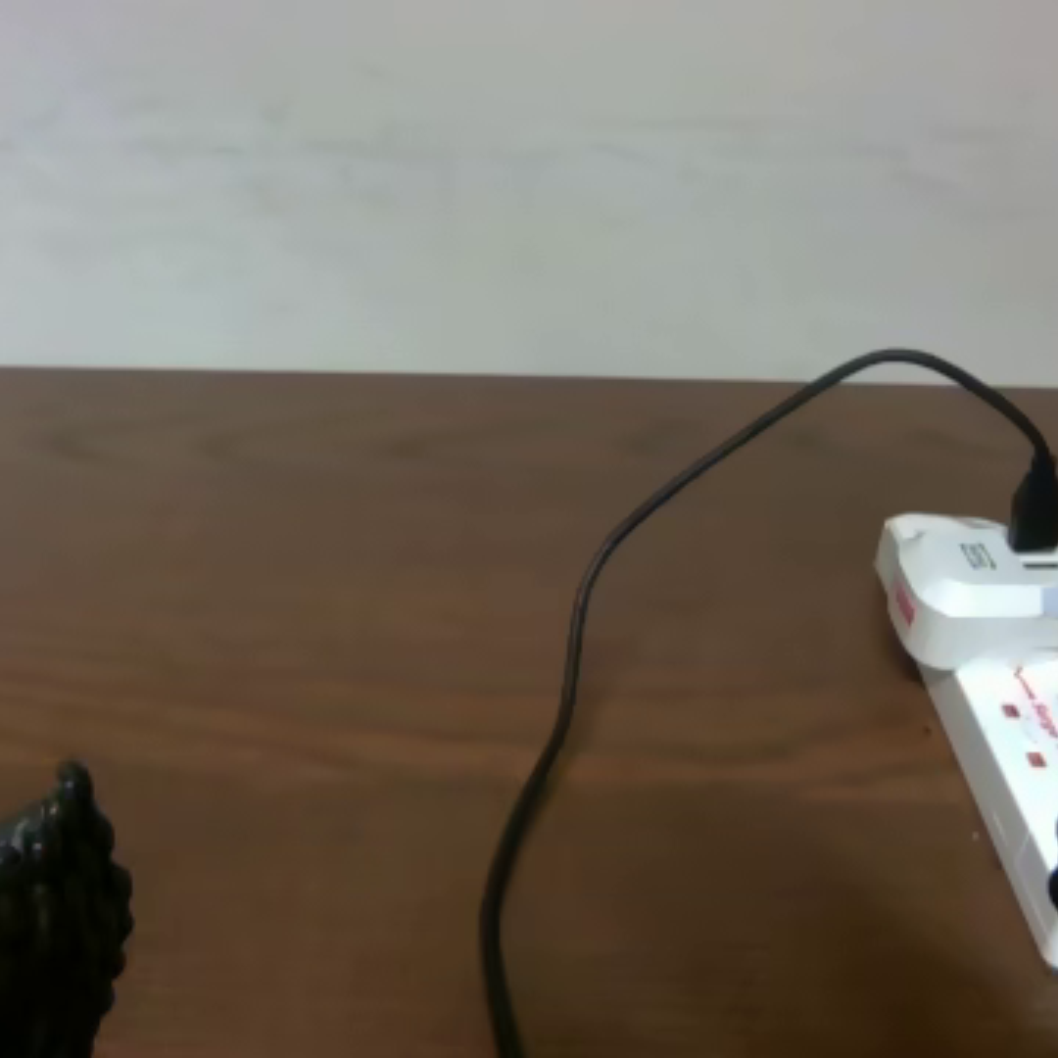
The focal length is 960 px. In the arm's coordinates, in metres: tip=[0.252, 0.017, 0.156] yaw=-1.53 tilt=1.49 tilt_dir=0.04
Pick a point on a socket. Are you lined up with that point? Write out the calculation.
Socket: at (1053, 706)
Where the gripper would land if lowered vertically: below the image
Error right in the image ≈ 0.150 m
Error up in the image ≈ 0.173 m
Image right, in the arm's axes = (cos(yaw), sin(yaw)) = (cos(-1.53), sin(-1.53)) = (0.041, -0.999)
Image up, in the arm's axes = (-sin(yaw), cos(yaw)) = (0.999, 0.041)
Move = error right * image right + error up * image up = 0.150 * (0.041, -0.999) + 0.173 * (0.999, 0.041) = (0.179, -0.143) m
Goal = tip + move = (0.252, 0.017) + (0.179, -0.143) = (0.431, -0.126) m
Distance to move = sqrt(0.179^2 + (-0.143)^2) = 0.229 m
Lined up (within 0.02 m)? 0.229 >= 0.02, so no
